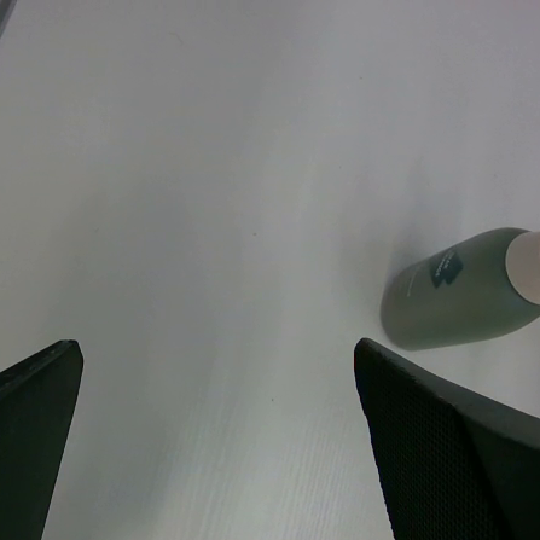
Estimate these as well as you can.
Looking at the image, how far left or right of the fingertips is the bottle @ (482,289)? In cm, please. That's 18 centimetres right.
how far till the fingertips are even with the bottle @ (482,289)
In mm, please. Approximately 119 millimetres.
